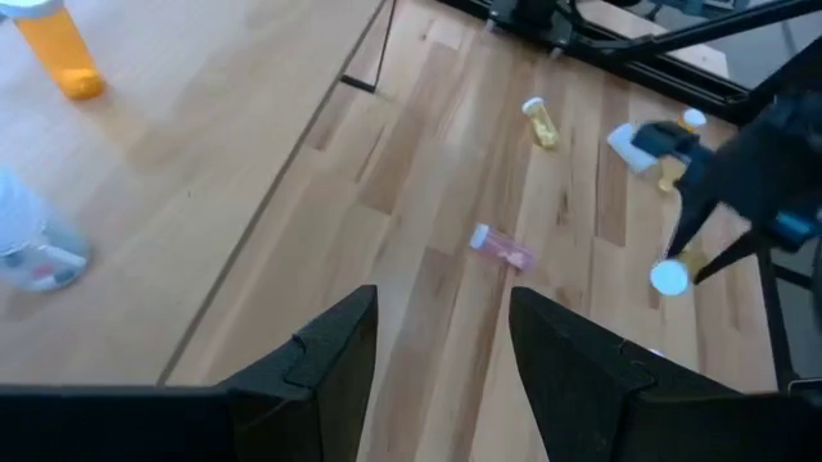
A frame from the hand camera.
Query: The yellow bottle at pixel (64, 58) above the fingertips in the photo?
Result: Yes.
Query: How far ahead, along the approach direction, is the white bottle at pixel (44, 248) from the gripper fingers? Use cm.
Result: About 6.5 centimetres, forward only.
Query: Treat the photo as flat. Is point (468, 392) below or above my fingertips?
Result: In the photo, point (468, 392) is below the fingertips.
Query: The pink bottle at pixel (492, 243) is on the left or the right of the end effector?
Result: Easy: right.
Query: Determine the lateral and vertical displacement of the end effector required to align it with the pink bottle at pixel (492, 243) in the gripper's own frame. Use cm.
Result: You'd move 7.2 centimetres right and 10.3 centimetres down.
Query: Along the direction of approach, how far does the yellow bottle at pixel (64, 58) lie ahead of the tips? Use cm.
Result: 14.7 centimetres or so.
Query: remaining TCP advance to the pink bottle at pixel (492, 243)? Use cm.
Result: Roughly 31.4 centimetres ahead of the tips.
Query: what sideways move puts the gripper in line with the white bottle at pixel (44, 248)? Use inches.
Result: 6.6 inches left or so.
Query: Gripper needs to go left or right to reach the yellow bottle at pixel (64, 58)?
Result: Left, judging by the image.
